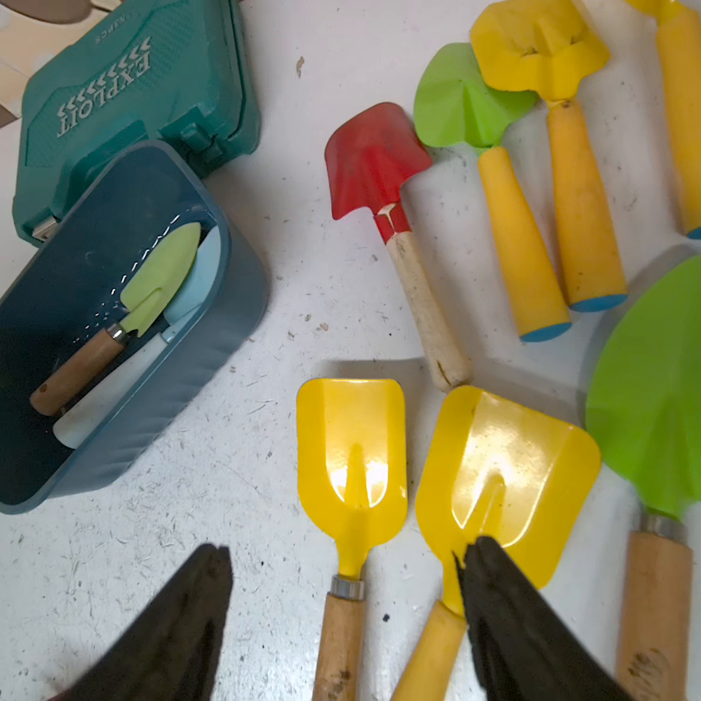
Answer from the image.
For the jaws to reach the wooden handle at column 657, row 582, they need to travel 129 mm to the right, 65 mm down and 40 mm forward.
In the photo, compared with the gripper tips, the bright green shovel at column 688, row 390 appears higher.
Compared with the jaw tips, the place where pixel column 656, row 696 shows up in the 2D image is lower.
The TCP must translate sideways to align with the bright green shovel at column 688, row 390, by 159 mm to the right.
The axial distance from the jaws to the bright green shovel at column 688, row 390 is 90 mm.
